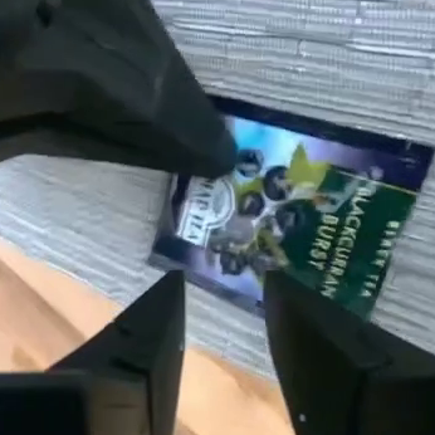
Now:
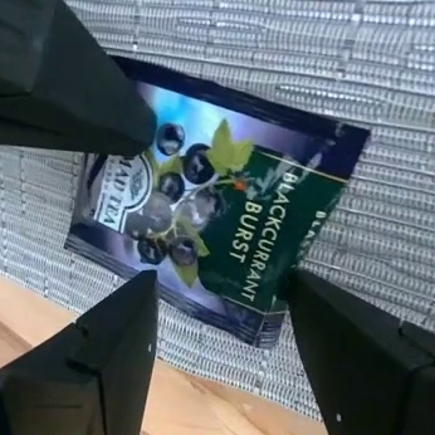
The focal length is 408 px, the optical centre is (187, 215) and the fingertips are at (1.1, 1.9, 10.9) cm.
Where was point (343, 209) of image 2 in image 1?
[406, 235]
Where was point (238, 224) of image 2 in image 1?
[316, 235]
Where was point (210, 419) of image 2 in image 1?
[252, 418]
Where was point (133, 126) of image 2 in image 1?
[219, 152]
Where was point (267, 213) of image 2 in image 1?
[343, 223]
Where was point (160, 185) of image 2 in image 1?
[241, 203]
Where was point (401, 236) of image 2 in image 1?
out of view
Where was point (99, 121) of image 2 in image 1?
[196, 147]
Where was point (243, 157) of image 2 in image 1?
[319, 176]
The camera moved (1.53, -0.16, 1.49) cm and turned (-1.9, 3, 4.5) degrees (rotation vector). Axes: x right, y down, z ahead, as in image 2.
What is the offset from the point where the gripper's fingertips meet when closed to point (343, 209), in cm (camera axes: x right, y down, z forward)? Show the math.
In image 1: (406, 235)
Lens distortion: small
With the camera's turn undone = (406, 235) rotated by (1.9, -3, -4.5) degrees = (379, 205)
Shift in x = 379 - 343 = 36 px
Pixels from centre = 379 - 187 = 192 px
Depth = (focal length * move right - pixels from centre * move ahead) / shift = (408 * 1.53 - 192 * 1.49) / 36 = (624.24 - 286.08) / 36 = 338.16 / 36 = 9.4 cm
Right of the camera = (x - centre x) * depth / focal length = (343 - 187) * 9.4 / 408 = 3.6 cm
Down from the camera = (y - centre y) * depth / focal length = (209 - 215) * 9.4 / 408 = -0.1 cm
Offset = (right, down, depth) - fingertips = (3.6, -0.1, 9.4) - (1.1, 1.9, 10.9) = (2.5, -2.0, -1.5) cm
Is that point where the fingertips would close? no
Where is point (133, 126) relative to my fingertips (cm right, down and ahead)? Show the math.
In image 1: (219, 152)
Lens distortion: small
With the camera's turn undone = (219, 152) rotated by (1.9, -3, -4.5) degrees = (192, 137)
Shift in x = 192 - 133 = 59 px
Pixels from centre = 192 - 187 = 5 px
Depth = (focal length * move right - pixels from centre * move ahead) / shift = (408 * 1.53 - 5 * 1.49) / 59 = (624.24 - 7.45) / 59 = 616.79 / 59 = 10.5 cm
Right of the camera = (x - centre x) * depth / focal length = (133 - 187) * 10.5 / 408 = -1.4 cm
Down from the camera = (y - centre y) * depth / focal length = (126 - 215) * 10.5 / 408 = -2.3 cm
Offset = (right, down, depth) - fingertips = (-1.4, -2.3, 10.5) - (1.1, 1.9, 10.9) = (-2.5, -4.2, -0.4) cm
Is that point where the fingertips would close? no
